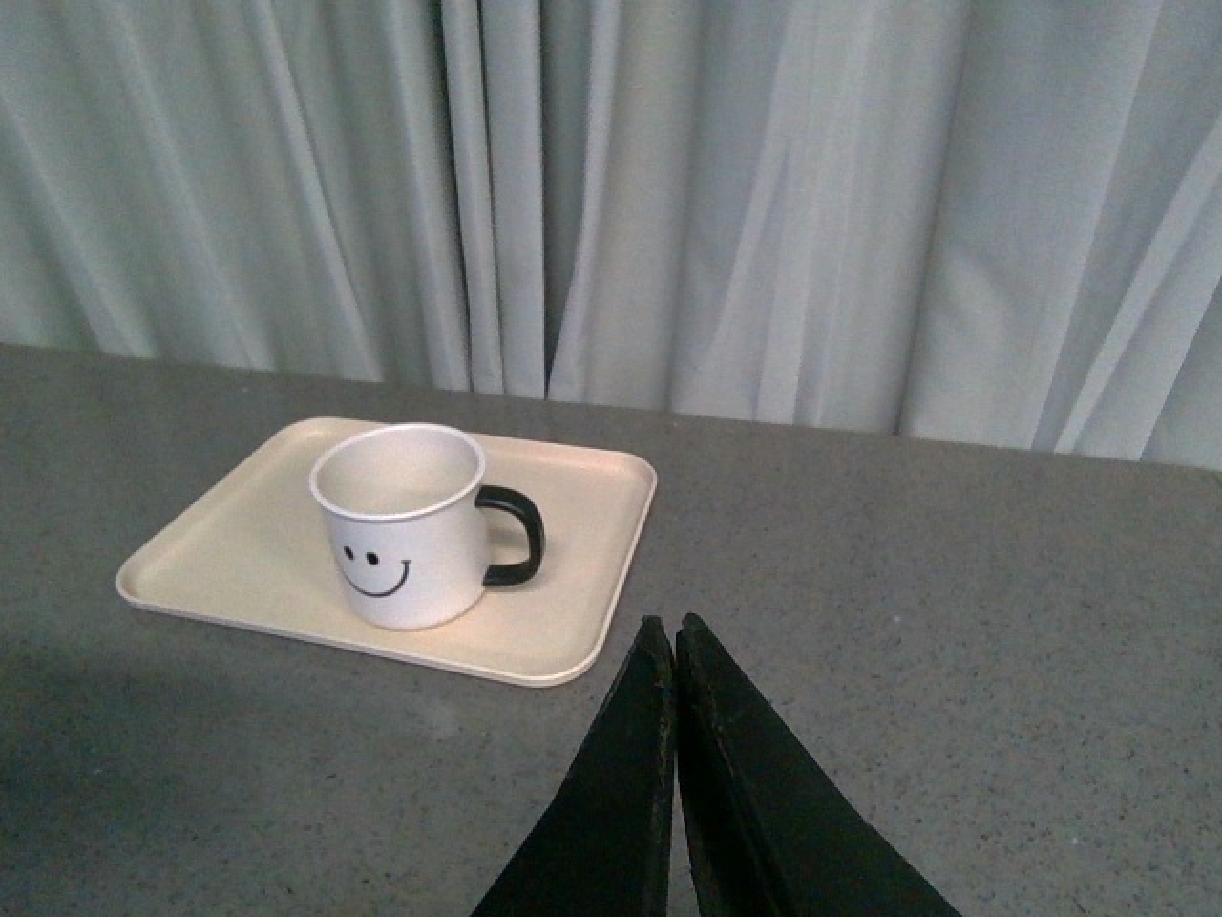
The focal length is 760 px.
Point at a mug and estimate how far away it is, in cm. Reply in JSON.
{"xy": [401, 491], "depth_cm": 45.9}
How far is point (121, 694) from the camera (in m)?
0.399
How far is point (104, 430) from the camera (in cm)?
64.3
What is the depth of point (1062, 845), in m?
0.321
